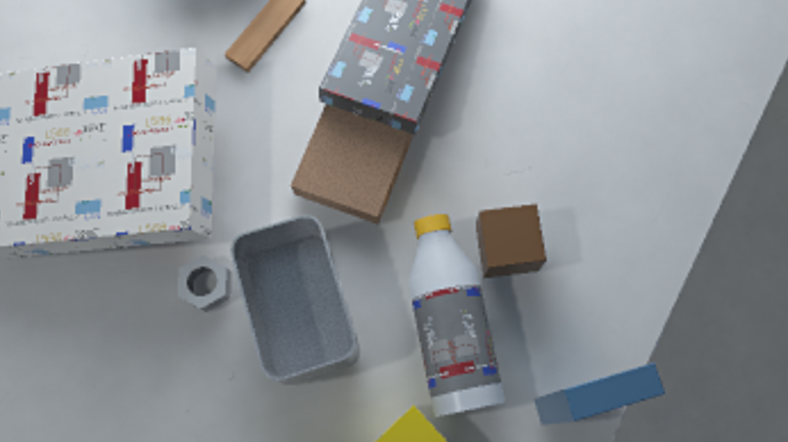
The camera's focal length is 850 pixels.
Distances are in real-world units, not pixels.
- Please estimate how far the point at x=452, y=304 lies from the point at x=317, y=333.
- 12.3 centimeters
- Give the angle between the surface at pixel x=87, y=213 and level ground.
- 13 degrees
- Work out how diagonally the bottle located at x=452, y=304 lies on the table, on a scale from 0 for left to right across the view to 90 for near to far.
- 79 degrees
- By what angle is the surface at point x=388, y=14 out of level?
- 10 degrees
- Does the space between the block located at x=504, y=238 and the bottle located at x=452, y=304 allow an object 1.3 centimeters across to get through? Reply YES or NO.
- NO
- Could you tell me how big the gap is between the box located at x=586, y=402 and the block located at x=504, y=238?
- 10.0 centimeters
